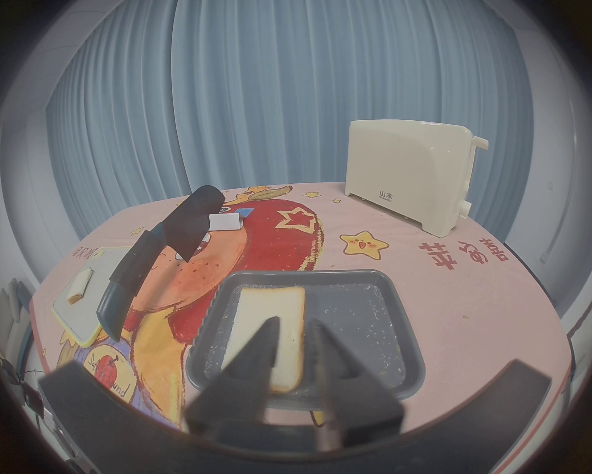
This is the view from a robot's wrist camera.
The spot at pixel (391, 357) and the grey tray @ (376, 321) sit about 3 centimetres from each other.
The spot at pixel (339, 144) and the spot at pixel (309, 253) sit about 84 centimetres from each other.
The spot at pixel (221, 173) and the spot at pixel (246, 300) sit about 98 centimetres from each other.
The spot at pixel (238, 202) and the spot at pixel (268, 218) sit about 13 centimetres from each other.
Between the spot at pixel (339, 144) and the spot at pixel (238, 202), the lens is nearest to the spot at pixel (238, 202).
